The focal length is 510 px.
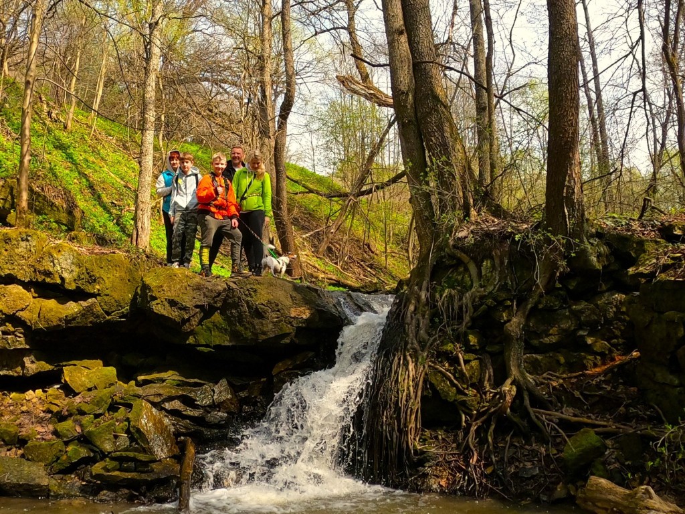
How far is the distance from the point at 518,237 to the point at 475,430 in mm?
2461

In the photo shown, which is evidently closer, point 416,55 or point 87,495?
point 87,495

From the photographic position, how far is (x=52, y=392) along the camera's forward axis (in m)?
7.25

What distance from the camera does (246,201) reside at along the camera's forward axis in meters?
8.20

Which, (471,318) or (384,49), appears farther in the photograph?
(384,49)

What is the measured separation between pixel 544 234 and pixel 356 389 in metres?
3.36

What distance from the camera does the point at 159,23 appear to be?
11289 mm

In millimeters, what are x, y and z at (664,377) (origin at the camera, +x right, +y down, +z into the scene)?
(3364, 1254, 5289)

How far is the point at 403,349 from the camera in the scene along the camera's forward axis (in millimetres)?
6617

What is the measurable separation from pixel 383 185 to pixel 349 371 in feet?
12.8

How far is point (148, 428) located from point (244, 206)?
359 centimetres

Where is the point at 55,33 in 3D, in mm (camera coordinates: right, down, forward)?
(-9662, -7502, 17031)

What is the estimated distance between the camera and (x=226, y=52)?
13.5m

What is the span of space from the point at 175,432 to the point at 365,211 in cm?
1522

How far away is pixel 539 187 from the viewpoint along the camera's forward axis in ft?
41.6

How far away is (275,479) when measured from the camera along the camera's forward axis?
6.29m

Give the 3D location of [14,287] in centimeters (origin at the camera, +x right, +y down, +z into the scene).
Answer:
(-468, 43, 722)

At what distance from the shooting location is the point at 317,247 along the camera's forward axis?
19047mm

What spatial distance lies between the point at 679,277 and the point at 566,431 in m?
2.05

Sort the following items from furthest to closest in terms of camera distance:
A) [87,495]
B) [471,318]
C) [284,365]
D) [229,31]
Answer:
[229,31]
[284,365]
[471,318]
[87,495]

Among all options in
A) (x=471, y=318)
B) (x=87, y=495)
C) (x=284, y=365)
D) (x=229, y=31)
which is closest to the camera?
(x=87, y=495)

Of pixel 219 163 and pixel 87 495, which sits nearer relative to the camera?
pixel 87 495

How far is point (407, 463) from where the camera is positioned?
5953 mm
